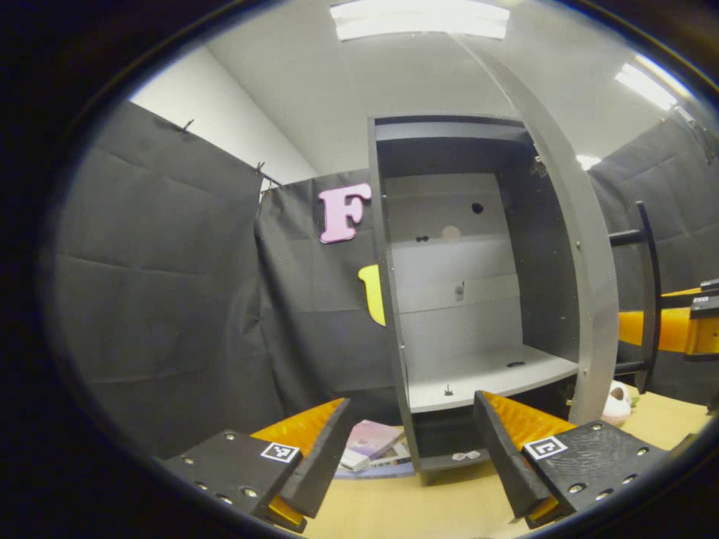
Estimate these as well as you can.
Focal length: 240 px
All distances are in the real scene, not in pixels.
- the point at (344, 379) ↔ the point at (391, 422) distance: 0.3m.
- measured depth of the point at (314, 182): 1.3m.
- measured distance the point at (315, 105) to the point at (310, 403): 2.6m.
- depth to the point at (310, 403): 0.9m.
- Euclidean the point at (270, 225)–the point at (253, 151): 1.1m.
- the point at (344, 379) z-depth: 1.0m.
